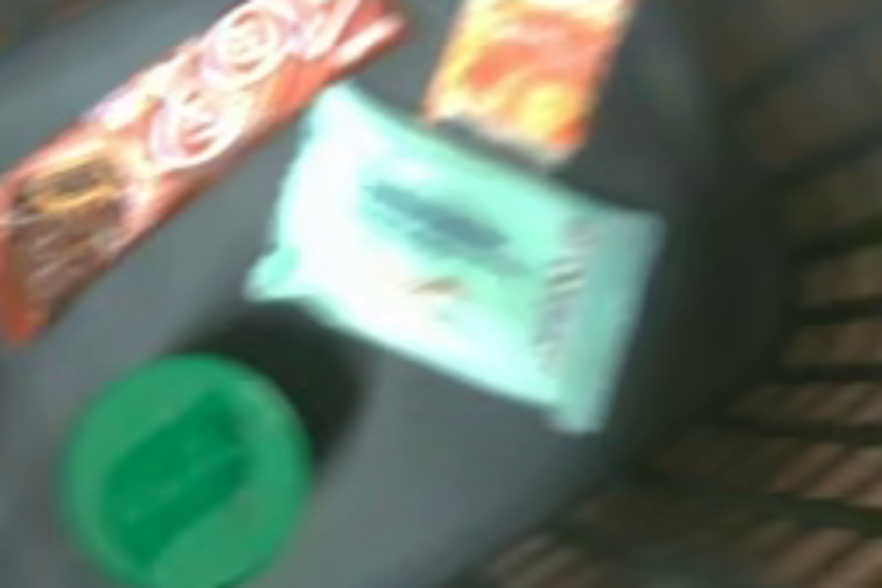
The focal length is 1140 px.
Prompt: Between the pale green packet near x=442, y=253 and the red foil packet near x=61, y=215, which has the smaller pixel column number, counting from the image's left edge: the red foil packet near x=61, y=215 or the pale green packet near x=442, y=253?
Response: The red foil packet

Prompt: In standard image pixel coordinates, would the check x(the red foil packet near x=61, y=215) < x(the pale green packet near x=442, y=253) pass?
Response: Yes

